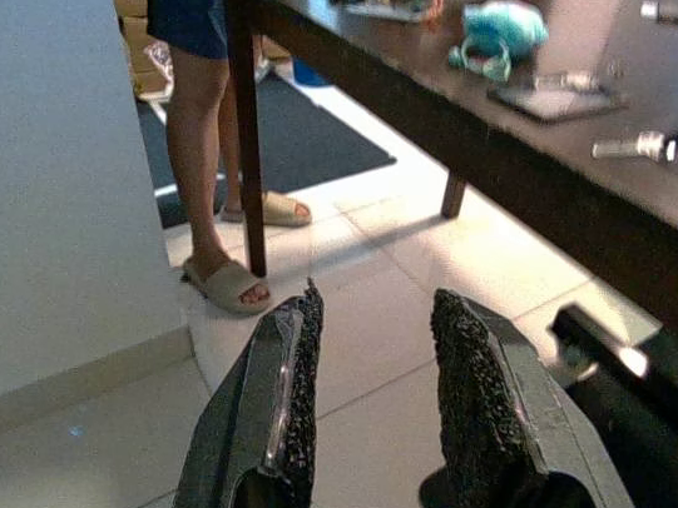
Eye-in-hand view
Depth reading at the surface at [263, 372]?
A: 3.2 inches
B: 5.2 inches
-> A
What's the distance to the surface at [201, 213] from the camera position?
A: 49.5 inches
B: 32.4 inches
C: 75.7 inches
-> A
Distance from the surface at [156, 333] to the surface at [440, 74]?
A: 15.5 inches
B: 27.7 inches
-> B
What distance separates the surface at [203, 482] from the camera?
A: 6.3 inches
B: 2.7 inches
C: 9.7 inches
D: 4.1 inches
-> B
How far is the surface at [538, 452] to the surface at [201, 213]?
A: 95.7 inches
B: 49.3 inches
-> B
